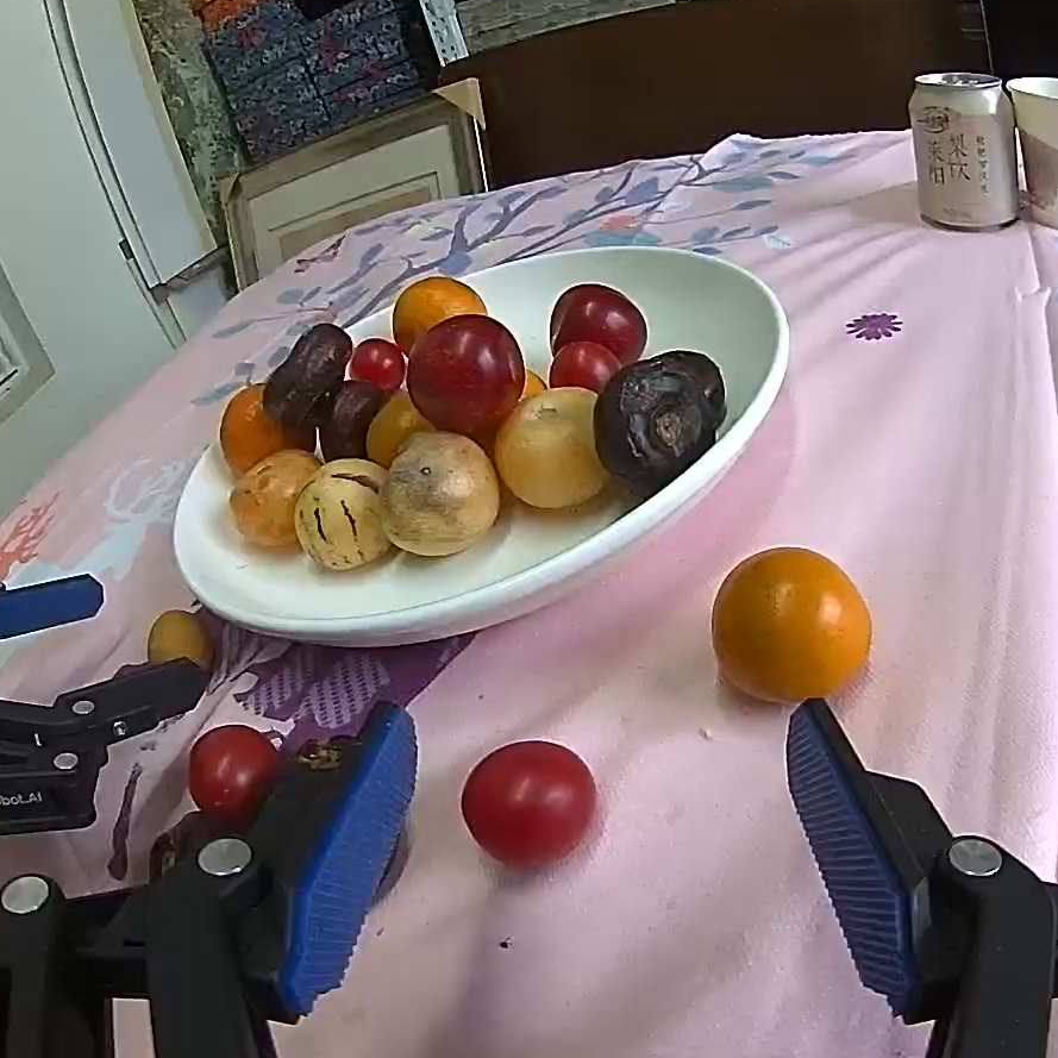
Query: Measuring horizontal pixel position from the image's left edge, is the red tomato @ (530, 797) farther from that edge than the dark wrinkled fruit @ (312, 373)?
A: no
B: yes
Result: B: yes
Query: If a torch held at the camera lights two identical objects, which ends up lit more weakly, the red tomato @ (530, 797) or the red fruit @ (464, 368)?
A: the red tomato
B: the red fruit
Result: B: the red fruit
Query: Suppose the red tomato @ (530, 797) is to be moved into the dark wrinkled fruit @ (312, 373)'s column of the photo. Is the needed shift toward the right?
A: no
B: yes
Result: A: no
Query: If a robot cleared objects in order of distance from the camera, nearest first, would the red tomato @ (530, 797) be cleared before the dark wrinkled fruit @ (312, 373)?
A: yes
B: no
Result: A: yes
